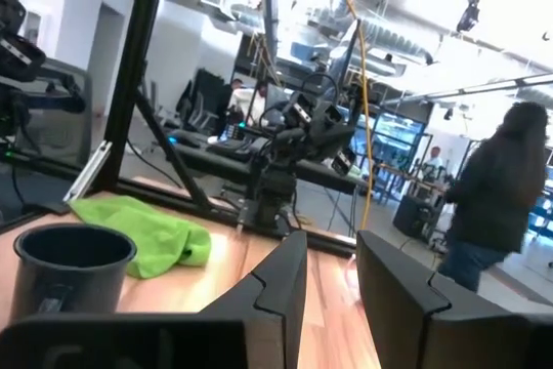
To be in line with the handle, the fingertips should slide 0.221m to the left.
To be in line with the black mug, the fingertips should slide 0.262m to the left.
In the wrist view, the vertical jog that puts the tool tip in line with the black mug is 0.143m down.
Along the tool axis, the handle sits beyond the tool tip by 0.127m.
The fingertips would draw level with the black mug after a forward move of 0.215m.
